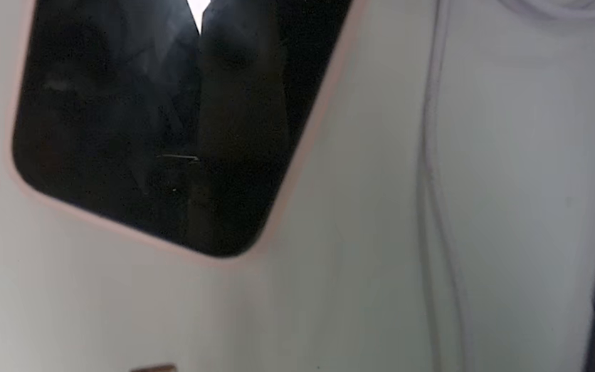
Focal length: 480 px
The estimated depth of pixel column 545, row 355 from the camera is 24 centimeters.
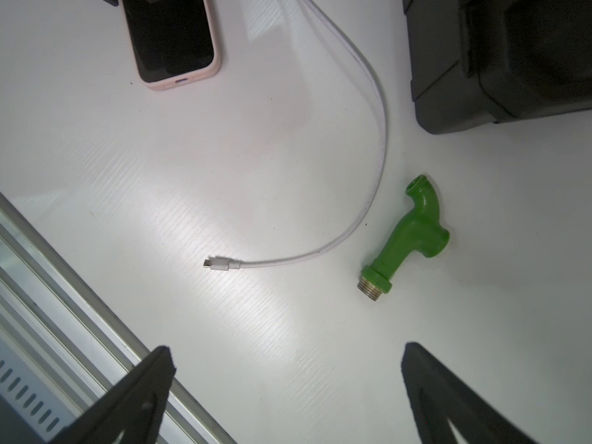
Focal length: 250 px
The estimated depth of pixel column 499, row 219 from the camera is 23 centimeters.
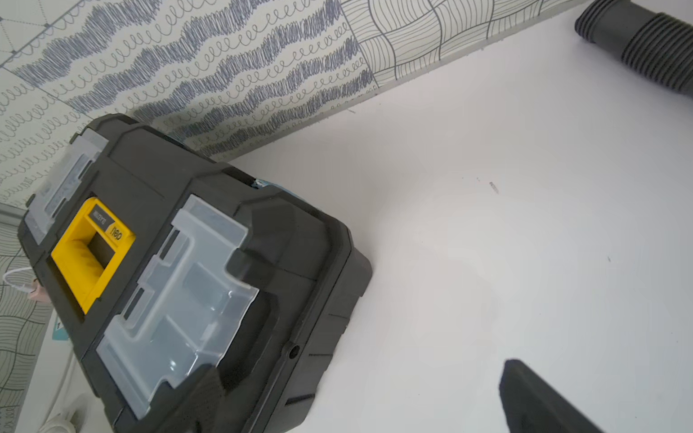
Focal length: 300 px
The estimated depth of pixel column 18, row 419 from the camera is 56 centimeters.
